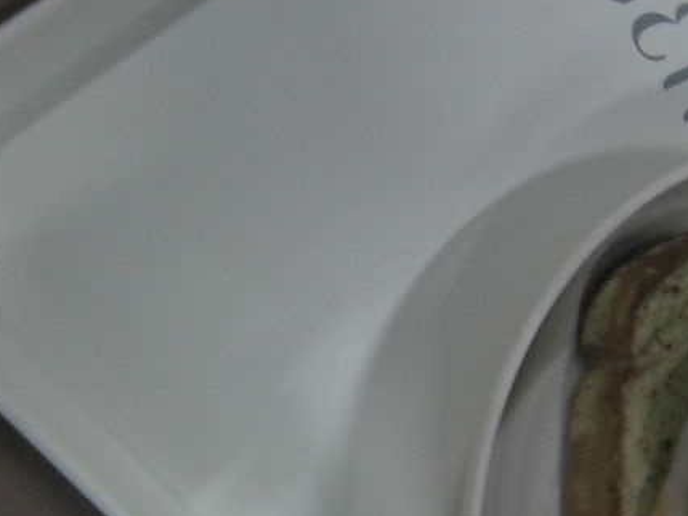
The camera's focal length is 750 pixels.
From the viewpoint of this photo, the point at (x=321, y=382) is 0.178m away.
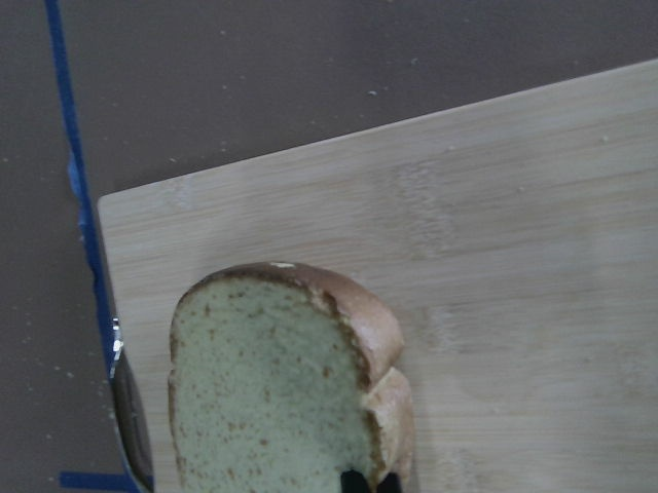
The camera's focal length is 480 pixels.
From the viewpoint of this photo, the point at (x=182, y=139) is 0.244m away.
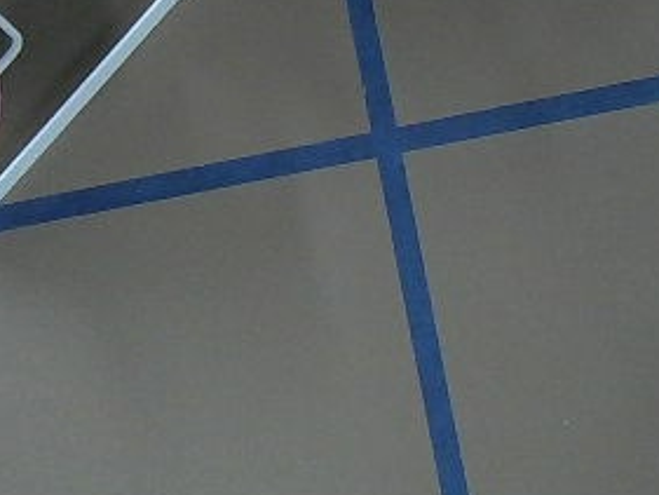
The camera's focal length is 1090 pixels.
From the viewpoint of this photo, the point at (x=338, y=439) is 0.401m away.
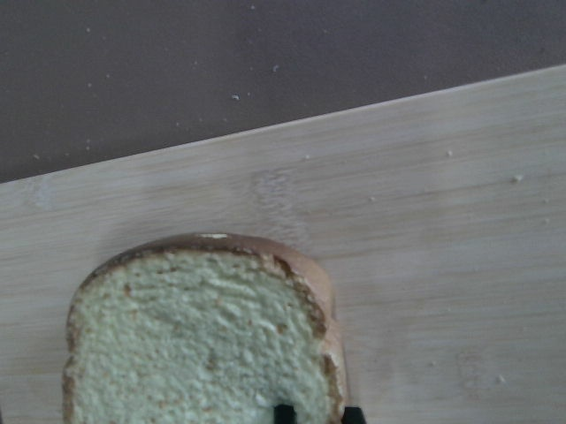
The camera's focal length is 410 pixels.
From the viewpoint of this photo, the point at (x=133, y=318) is 0.156m away.
